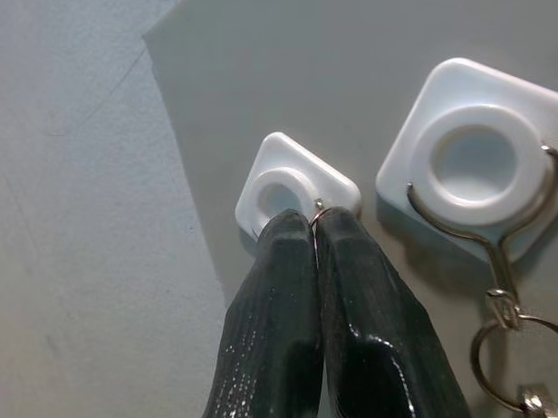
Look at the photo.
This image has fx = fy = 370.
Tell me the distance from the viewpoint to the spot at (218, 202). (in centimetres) 14.8 cm.
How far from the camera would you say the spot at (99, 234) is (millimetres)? Somewhere near 222 mm.
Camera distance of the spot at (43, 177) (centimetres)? 25.6 cm.
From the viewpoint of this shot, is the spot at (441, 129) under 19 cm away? yes
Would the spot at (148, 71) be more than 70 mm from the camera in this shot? yes
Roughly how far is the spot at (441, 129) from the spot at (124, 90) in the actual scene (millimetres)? 149 mm or so.
